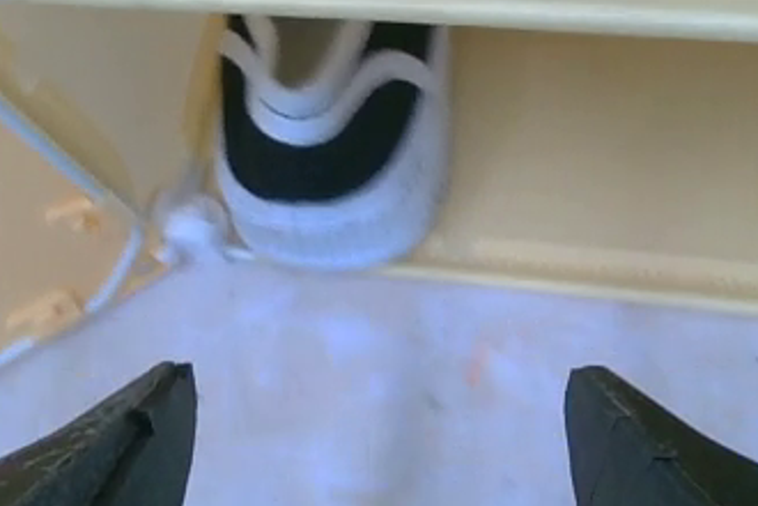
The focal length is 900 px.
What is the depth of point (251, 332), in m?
0.312
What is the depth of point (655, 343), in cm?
29.0
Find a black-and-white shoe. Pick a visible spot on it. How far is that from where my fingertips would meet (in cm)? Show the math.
Where the fingertips would meet: pixel (383, 392), depth ≈ 14.9 cm
Black-and-white shoe: pixel (331, 123), depth ≈ 24.4 cm
Forward = object depth - fingertip depth = 24.4 - 14.9 = 9.5 cm
Right of the fingertips ≈ -1.6 cm
Down from the fingertips ≈ -6.0 cm
Straight-line distance = sqrt(forward^2 + right^2 + down^2) = sqrt(9.5^2 + (-1.6)^2 + (-6.0)^2) = 11.3 cm
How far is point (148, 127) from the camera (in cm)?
29.0
